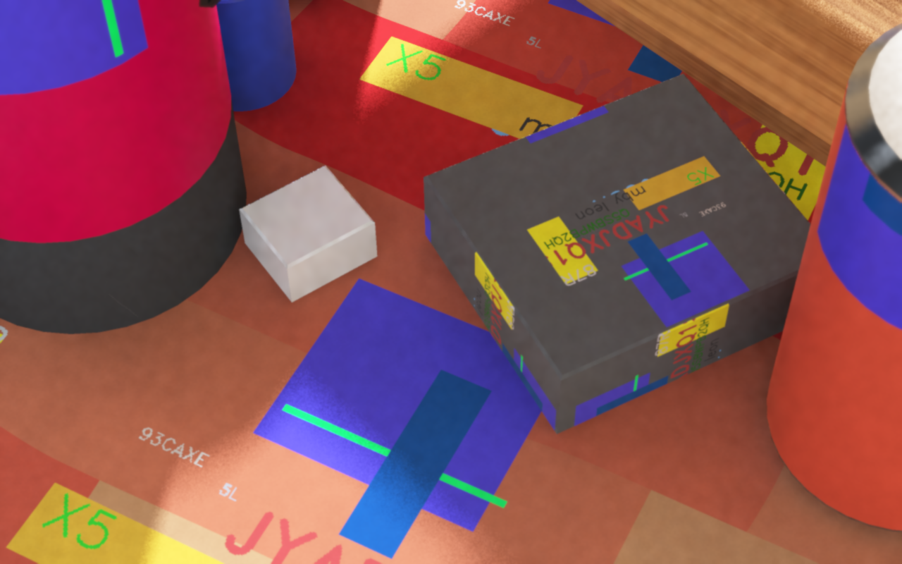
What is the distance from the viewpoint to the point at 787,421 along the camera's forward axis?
410mm

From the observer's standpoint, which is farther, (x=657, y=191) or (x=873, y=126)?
(x=657, y=191)

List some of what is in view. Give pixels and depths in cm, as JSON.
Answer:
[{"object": "block", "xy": [309, 233], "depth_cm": 45.2}]

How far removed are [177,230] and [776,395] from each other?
0.528 feet

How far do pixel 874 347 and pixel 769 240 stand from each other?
8.1 centimetres

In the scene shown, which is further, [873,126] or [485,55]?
[485,55]

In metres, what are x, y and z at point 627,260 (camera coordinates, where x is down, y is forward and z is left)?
(-0.006, 0.433, -0.046)

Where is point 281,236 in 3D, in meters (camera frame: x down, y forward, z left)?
(-0.012, 0.451, 0.046)

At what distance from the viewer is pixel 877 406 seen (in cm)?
37.3

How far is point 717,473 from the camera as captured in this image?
1.391 feet

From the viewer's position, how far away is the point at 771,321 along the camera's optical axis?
442 millimetres

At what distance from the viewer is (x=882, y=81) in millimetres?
339

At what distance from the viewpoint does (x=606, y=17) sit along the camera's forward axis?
1.720 feet

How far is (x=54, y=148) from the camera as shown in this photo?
1.292ft

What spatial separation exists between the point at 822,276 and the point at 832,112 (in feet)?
0.437

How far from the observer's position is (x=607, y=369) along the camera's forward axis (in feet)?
1.371

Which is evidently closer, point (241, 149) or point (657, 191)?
point (657, 191)

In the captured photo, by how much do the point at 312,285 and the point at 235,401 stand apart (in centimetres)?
4.1
